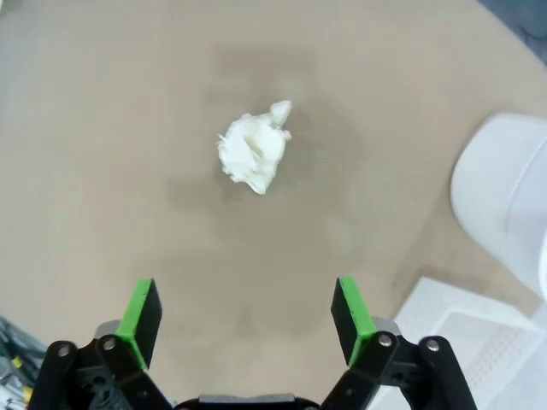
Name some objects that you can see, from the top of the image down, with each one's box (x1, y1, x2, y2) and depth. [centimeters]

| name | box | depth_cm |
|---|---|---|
| crumpled white tissue | [218, 100, 291, 195] | 23.8 |
| white cylindrical container | [450, 114, 547, 299] | 20.0 |
| white plastic basket | [371, 278, 545, 410] | 34.2 |

